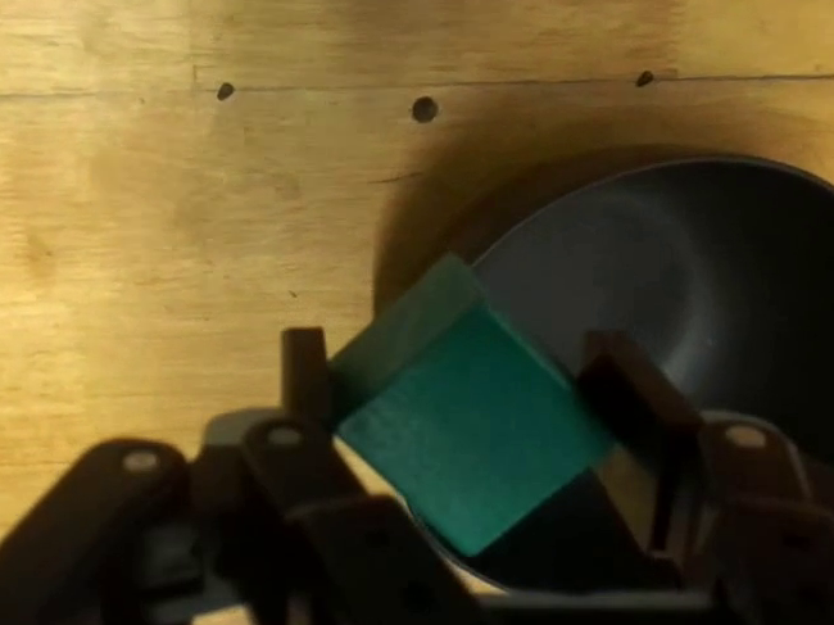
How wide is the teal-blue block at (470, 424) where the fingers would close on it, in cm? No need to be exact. 4
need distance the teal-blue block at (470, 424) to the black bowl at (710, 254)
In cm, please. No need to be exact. 23
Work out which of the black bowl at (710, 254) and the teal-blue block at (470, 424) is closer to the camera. teal-blue block
